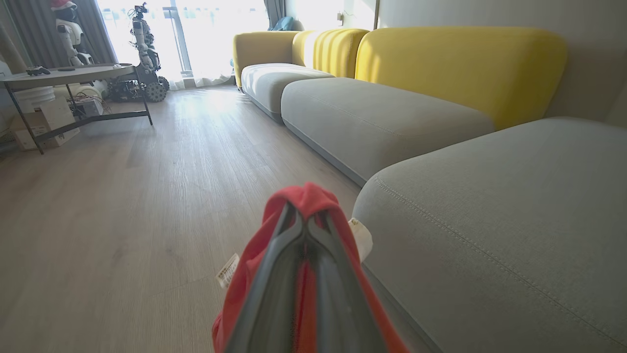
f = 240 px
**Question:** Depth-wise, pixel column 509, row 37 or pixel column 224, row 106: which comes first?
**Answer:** Pixel column 509, row 37.

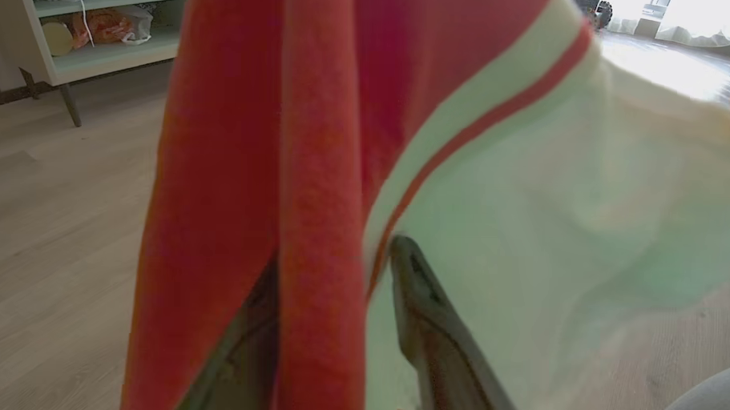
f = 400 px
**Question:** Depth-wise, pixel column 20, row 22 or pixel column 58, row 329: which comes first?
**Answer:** Pixel column 58, row 329.

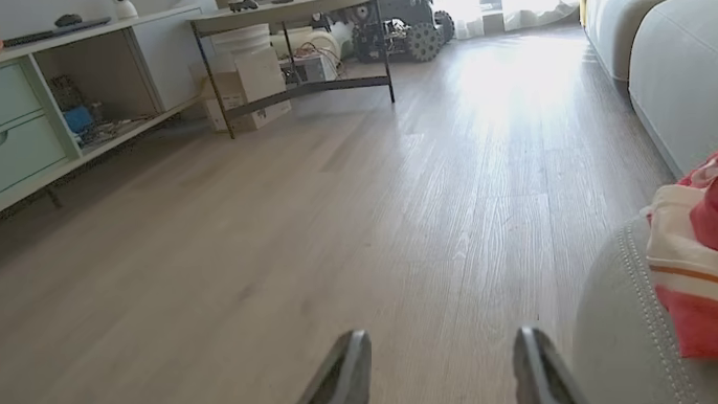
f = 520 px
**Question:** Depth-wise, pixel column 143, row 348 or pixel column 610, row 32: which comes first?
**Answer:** Pixel column 143, row 348.

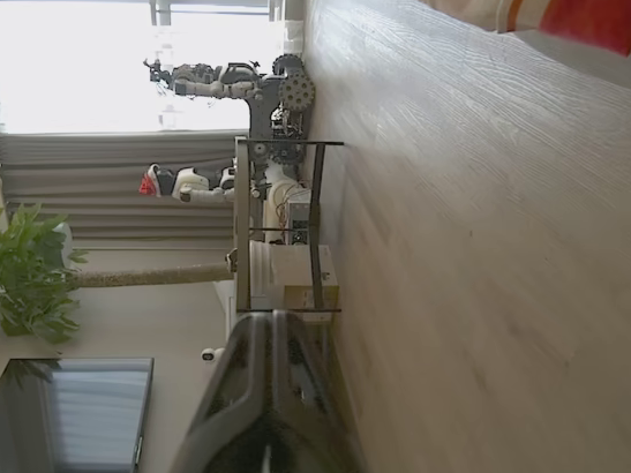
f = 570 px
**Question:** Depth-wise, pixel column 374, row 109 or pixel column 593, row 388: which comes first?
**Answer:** Pixel column 593, row 388.

